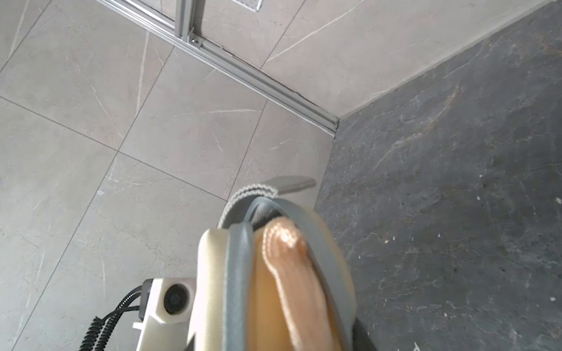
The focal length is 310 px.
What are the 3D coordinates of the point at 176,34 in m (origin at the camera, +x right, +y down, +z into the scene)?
(-0.235, -0.298, 0.673)

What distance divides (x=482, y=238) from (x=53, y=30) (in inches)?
31.95

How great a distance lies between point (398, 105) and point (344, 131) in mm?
181

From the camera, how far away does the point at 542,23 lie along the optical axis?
0.33 metres

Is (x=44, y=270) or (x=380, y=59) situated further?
(x=44, y=270)

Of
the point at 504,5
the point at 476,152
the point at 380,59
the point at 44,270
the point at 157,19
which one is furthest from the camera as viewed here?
the point at 157,19

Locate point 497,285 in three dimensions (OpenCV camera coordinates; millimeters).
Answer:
(193, 90, 277)

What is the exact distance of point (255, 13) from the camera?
0.56 meters

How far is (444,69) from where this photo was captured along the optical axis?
45.1cm

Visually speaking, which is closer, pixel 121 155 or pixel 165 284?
pixel 165 284

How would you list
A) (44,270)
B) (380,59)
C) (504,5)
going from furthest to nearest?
(44,270) > (380,59) > (504,5)

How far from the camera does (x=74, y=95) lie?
0.62m

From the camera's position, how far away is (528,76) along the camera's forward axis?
31.8 centimetres

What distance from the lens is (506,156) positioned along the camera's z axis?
1.018 feet

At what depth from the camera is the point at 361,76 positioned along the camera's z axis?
0.60 metres

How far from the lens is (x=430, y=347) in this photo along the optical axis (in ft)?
1.04

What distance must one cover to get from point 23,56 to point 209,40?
362 millimetres

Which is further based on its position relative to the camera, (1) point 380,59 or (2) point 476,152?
(1) point 380,59

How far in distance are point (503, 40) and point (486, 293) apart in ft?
0.93

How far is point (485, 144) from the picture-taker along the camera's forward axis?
339 mm

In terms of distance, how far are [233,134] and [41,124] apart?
0.38 m

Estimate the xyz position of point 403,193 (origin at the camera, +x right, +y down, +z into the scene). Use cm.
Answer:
(17.3, 2.3, 43.3)

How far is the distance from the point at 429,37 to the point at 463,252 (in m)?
0.31
